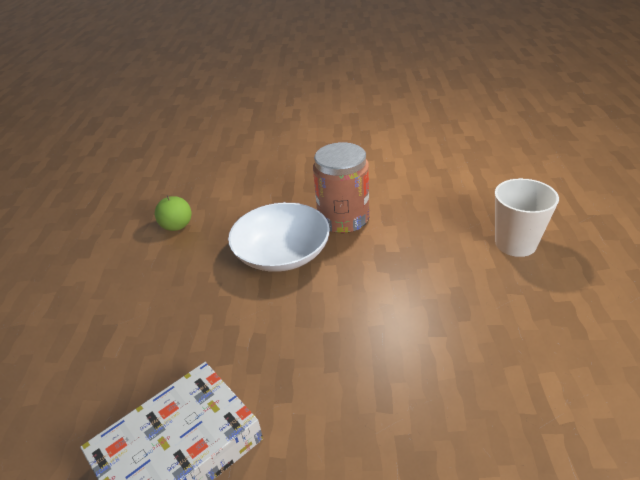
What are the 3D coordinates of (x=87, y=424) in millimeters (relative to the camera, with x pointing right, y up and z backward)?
(-276, -219, -598)

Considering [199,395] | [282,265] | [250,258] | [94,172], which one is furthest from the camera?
[94,172]

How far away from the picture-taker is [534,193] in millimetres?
765

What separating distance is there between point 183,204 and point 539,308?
1.906 ft

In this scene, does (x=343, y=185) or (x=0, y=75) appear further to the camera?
(x=0, y=75)

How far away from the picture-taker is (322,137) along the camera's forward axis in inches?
43.76

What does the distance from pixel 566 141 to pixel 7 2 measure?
8.511 ft

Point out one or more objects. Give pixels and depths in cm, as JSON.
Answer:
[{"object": "box", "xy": [177, 433], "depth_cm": 53.5}, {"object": "cup", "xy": [520, 224], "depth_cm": 72.0}]

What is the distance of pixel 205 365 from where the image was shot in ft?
1.973

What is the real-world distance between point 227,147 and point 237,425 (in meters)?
0.708

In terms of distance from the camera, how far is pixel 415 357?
2.091 ft

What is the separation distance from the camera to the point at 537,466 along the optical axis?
52.0cm

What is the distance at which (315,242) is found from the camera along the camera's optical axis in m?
0.812

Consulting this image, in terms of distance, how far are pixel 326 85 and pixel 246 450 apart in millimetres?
1017

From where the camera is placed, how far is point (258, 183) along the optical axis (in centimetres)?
98.4

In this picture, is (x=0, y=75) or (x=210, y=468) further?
(x=0, y=75)

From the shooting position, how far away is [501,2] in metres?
1.802

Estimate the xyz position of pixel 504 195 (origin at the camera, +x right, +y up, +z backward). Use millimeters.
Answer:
(283, 68, -771)
